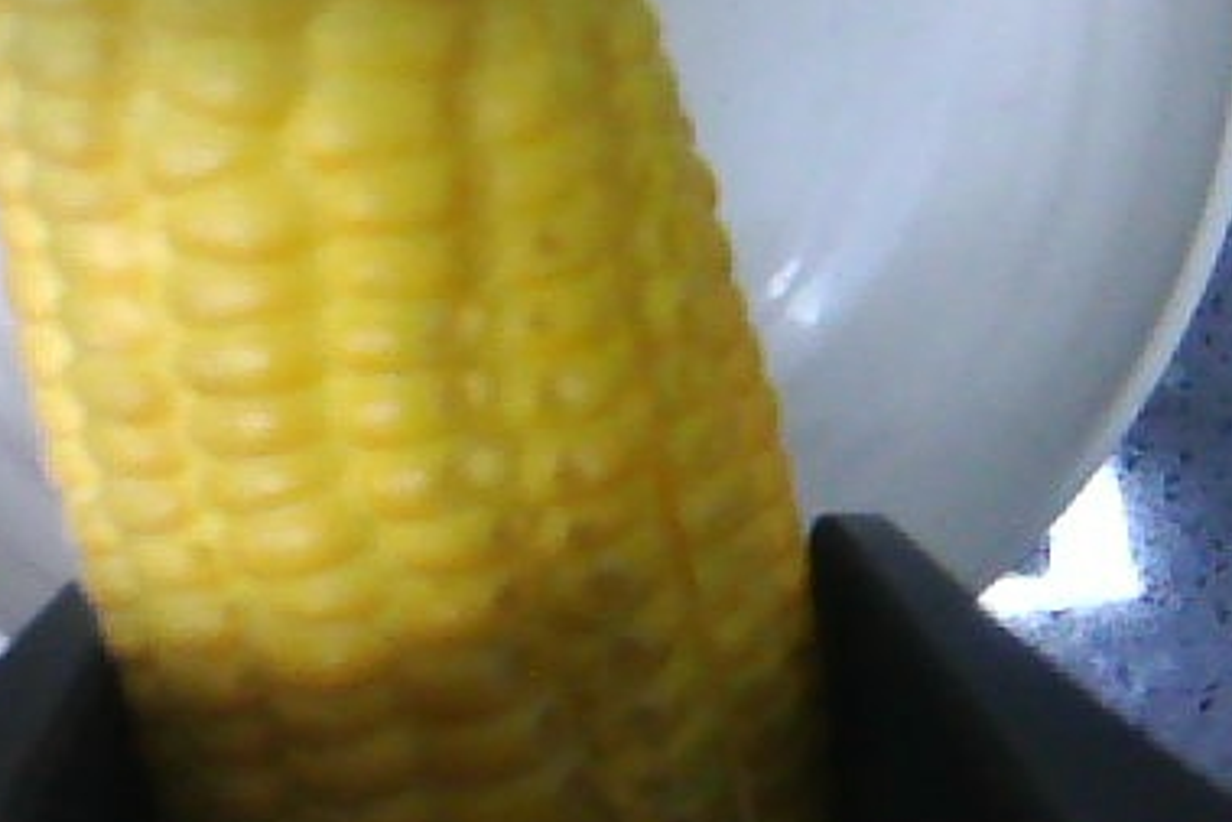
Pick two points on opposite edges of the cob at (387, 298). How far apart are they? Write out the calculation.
Real span ~ 4.1 cm
Edge pixels: (26, 376), (719, 228)
Span in pixels = sqrt((719 - 26)**2 + (376 - 228)**2) = 709 px
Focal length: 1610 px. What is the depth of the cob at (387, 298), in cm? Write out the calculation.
Depth = focal length * real span / span in pixels = 1610 * 4.1 / 709 = 9.3 cm
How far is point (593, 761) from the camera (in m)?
0.09
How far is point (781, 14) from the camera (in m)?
0.21
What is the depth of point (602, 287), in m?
0.09
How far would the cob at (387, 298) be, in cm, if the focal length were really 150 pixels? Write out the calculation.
Depth = focal length * real span / span in pixels = 150 * 4.1 / 709 = 0.9 cm
